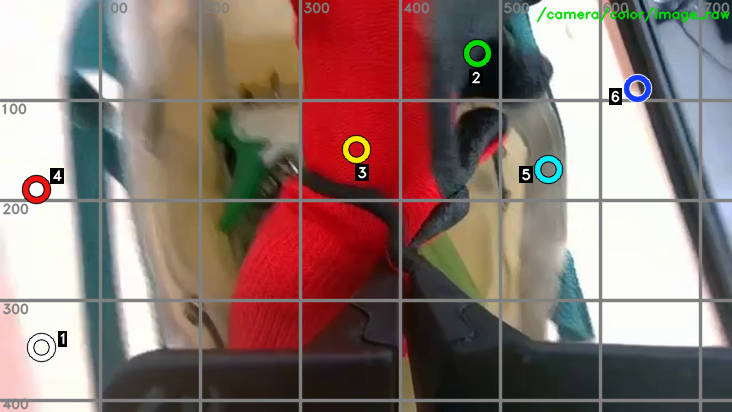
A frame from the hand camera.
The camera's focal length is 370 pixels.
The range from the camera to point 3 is 97 mm.
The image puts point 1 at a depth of 201 mm.
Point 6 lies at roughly 357 mm from the camera.
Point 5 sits 134 mm from the camera.
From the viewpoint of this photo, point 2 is 100 mm away.
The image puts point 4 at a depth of 211 mm.
